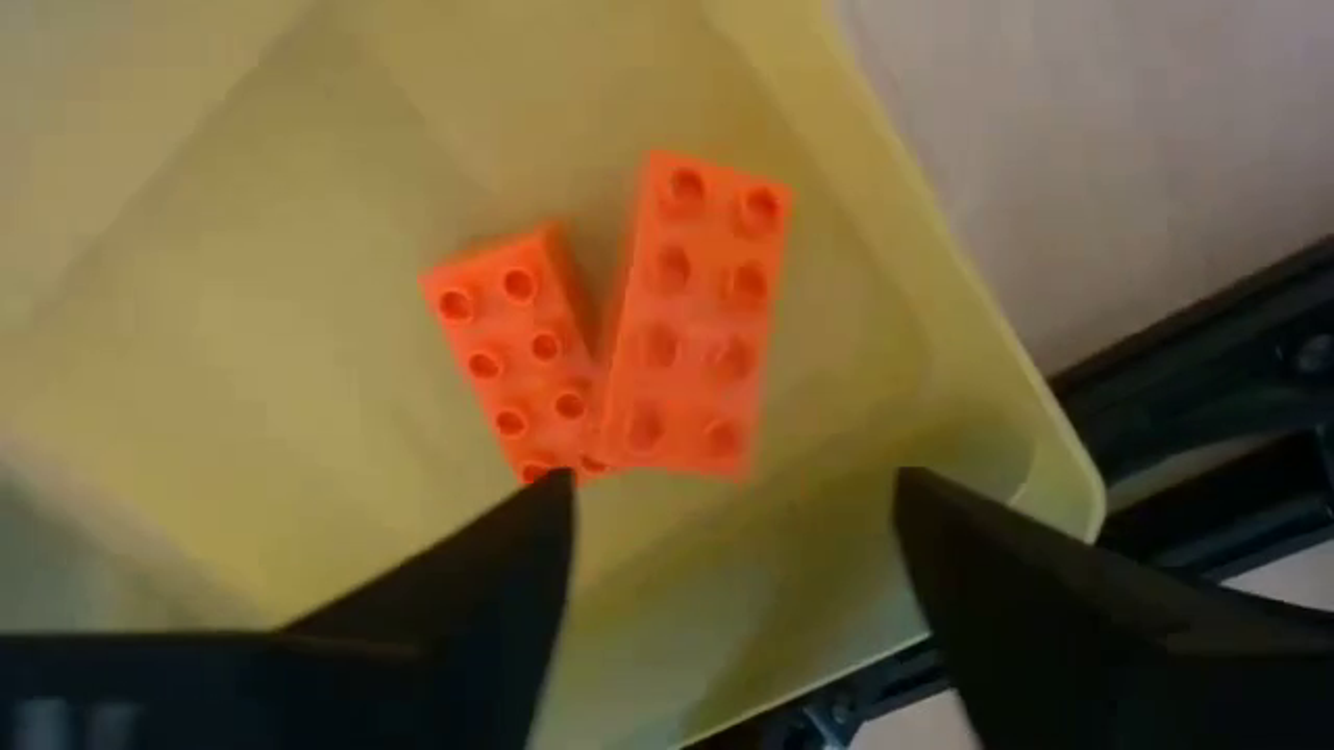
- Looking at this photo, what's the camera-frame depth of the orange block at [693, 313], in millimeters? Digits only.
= 144
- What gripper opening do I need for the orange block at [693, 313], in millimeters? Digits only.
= 34
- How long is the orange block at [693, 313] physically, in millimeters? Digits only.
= 65
